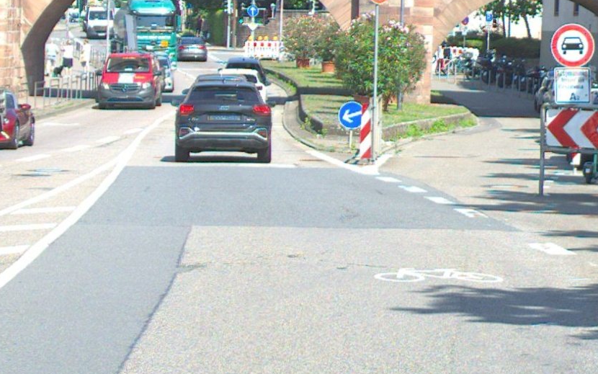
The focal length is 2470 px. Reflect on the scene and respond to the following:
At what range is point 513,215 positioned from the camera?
26557 millimetres

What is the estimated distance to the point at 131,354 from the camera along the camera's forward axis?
13.3 metres

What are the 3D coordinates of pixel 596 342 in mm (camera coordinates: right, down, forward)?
(1691, 880, 14006)

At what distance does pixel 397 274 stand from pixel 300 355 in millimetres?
5241

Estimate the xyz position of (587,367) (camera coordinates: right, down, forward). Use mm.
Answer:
(1492, 926, 12734)

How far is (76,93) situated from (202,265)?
2392 inches

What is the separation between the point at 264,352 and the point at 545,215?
1345cm

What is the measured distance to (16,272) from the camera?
59.9 ft

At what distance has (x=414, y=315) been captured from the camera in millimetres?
15446

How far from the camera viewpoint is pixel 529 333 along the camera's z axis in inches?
564

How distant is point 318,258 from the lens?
20.0 metres

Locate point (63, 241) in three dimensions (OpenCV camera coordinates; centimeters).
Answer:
(-204, 47, 2152)

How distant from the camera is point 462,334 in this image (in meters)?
14.4

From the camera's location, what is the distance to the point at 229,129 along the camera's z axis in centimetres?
4453

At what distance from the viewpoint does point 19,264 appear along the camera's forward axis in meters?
18.9

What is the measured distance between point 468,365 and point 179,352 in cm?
159

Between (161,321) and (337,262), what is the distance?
4662 millimetres
